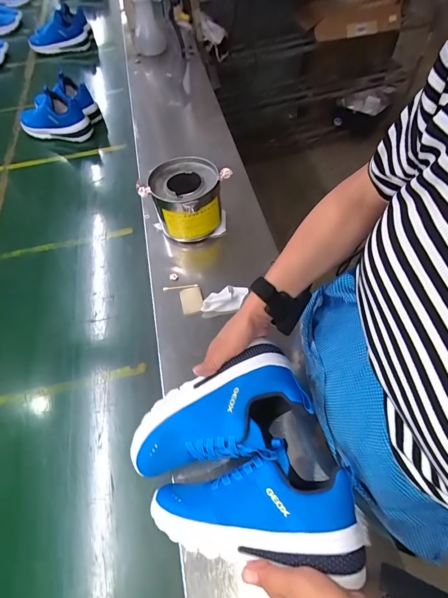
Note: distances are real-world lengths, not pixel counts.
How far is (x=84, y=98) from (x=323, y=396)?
1035mm

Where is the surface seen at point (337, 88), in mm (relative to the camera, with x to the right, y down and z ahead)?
(604, -1120, 1750)

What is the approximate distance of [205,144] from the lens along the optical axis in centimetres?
153.4

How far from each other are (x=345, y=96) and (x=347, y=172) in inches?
16.33

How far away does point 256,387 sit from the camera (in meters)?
0.386

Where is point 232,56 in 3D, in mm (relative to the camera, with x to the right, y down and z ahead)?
(36, -1054, 1428)

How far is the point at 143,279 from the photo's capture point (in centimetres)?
71.7

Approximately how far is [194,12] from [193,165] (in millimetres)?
985

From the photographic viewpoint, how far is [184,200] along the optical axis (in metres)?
0.614

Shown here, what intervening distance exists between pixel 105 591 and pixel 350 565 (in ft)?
1.031

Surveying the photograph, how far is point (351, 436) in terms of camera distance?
0.380 m

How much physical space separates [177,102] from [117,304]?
99.1 cm

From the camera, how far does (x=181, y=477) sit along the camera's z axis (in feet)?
1.531

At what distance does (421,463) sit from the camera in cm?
25.8

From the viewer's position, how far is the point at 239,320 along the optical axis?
0.419m

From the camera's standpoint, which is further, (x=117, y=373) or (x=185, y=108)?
(x=185, y=108)

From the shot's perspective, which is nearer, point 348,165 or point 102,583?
point 102,583

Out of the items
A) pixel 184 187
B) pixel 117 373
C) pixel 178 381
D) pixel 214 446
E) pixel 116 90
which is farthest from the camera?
pixel 116 90

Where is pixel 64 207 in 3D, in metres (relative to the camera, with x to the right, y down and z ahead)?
(-0.503, -0.290, 1.038)

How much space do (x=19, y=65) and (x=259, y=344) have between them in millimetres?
1569

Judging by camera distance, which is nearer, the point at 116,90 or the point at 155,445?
the point at 155,445

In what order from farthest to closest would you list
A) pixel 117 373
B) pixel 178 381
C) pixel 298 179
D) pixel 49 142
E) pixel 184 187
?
pixel 298 179, pixel 49 142, pixel 184 187, pixel 117 373, pixel 178 381

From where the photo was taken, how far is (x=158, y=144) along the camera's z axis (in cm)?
131.9
